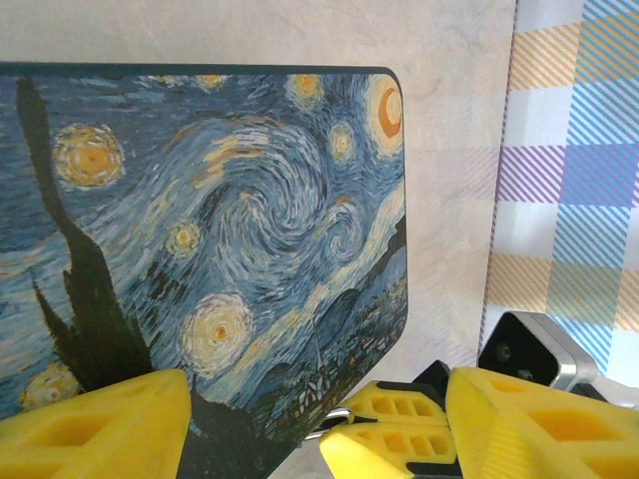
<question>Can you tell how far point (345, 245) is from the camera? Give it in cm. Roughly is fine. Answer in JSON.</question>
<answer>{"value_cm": 15}</answer>
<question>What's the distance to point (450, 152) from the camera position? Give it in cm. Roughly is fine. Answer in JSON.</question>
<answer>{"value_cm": 42}</answer>
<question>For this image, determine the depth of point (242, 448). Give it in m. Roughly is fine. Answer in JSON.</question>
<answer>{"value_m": 0.11}</answer>
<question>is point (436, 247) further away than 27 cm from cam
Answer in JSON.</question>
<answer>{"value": true}</answer>
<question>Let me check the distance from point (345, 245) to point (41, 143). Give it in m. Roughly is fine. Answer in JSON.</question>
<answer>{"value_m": 0.10}</answer>
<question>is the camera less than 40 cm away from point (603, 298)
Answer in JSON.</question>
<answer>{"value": false}</answer>
